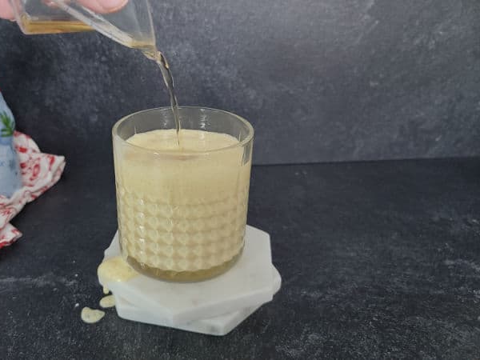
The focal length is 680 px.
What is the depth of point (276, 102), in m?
0.618
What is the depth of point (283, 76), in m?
0.605
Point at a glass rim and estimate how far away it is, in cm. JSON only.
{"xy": [190, 152], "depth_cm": 38.8}
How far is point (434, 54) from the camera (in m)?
0.603
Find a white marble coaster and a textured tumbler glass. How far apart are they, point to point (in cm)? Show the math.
White marble coaster: pixel (206, 293), depth ~ 41.1 cm
Textured tumbler glass: pixel (182, 193), depth ~ 39.7 cm
Gap across the image ~ 6.3 cm
Depth gap = 41.1 - 39.7 = 1.4 cm
Distance = sqrt(gap across the image**2 + depth gap**2) = sqrt(6.3**2 + 1.4**2) = 6.5 cm
